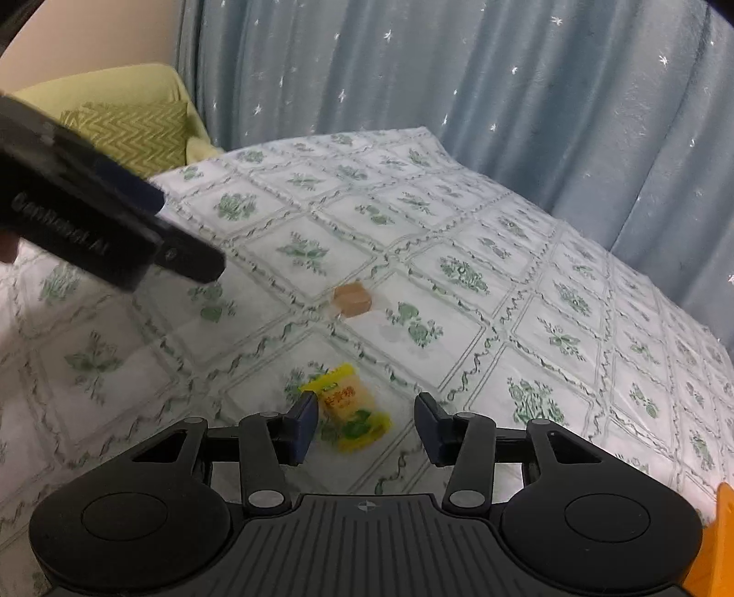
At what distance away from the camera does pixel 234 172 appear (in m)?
0.343

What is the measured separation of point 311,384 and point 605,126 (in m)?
0.601

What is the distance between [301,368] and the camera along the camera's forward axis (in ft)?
0.590

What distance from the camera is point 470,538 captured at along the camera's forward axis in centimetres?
4.6

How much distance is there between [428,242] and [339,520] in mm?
283

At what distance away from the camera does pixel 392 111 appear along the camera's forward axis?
66.1 centimetres

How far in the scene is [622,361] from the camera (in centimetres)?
24.7

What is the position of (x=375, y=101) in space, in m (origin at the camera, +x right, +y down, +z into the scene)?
(0.023, -0.487, 0.667)

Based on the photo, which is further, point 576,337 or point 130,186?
point 576,337

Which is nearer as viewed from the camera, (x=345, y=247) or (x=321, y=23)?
(x=345, y=247)

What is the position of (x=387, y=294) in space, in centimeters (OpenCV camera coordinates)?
(1.5, -1.7, 24.0)

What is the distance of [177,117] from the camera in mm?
822

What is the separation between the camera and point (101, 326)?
163 mm

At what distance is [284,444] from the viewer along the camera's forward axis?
8.8 cm

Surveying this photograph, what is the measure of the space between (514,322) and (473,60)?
564 mm

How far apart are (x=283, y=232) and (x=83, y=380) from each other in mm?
189

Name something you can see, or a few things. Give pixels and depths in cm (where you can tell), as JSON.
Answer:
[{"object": "orange bin", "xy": [715, 546]}, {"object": "yellow candy packet", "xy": [350, 413], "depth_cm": 15.4}, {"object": "counter", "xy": [458, 256], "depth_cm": 30.3}]

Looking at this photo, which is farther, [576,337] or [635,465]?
[576,337]
